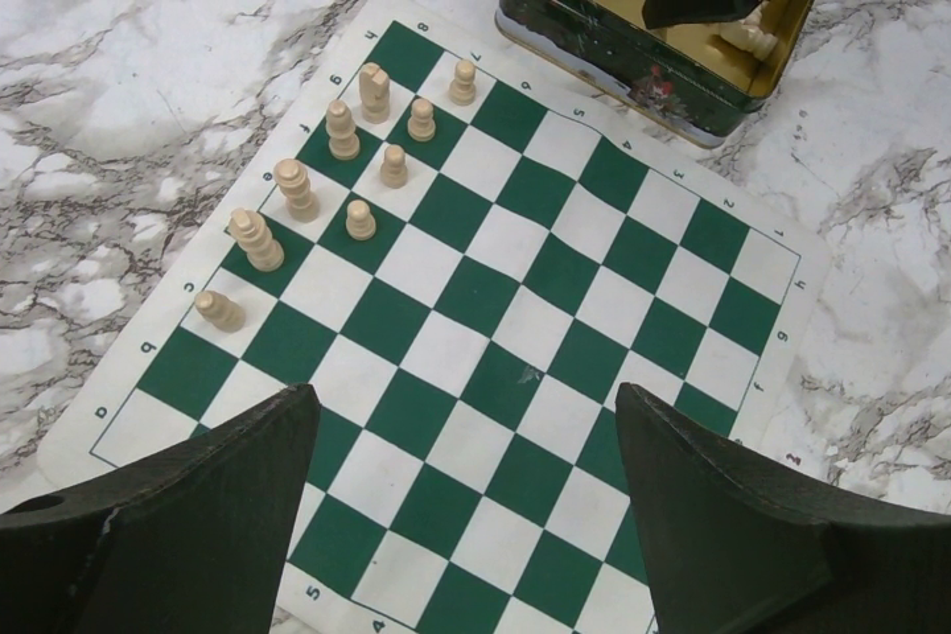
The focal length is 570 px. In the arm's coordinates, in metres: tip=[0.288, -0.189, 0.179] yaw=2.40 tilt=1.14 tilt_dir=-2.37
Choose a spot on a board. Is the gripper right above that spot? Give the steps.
Board: at (571, 270)
Where the gripper would land: (435, 438)
Error right in the image ≈ 0.076 m
Error up in the image ≈ 0.097 m
Image right, in the arm's axes = (cos(yaw), sin(yaw)) = (cos(2.40), sin(2.40)) = (-0.737, 0.675)
Image up, in the arm's axes = (-sin(yaw), cos(yaw)) = (-0.675, -0.737)
Move = error right × image right + error up × image up = 0.076 × (-0.737, 0.675) + 0.097 × (-0.675, -0.737) = (-0.121, -0.020) m
Target = tip + move = (0.288, -0.189) + (-0.121, -0.020) = (0.167, -0.209) m
Length of the move = √((-0.121)² + (-0.020)²) = 0.123 m
Lined up (within 0.02 m)? 0.123 ≥ 0.02, so no
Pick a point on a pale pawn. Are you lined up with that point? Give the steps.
Pale pawn: at (217, 309)
Where the gripper would land: (435, 438)
Error right in the image ≈ -0.106 m
Error up in the image ≈ 0.057 m
Image right, in the arm's axes = (cos(yaw), sin(yaw)) = (cos(2.40), sin(2.40)) = (-0.737, 0.675)
Image up, in the arm's axes = (-sin(yaw), cos(yaw)) = (-0.675, -0.737)
Move = error right × image right + error up × image up = -0.106 × (-0.737, 0.675) + 0.057 × (-0.675, -0.737) = (0.040, -0.114) m
Target = tip + move = (0.288, -0.189) + (0.040, -0.114) = (0.328, -0.303) m
Length of the move = √(0.040² + (-0.114)²) = 0.121 m
Lined up (within 0.02 m)? 0.121 ≥ 0.02, so no
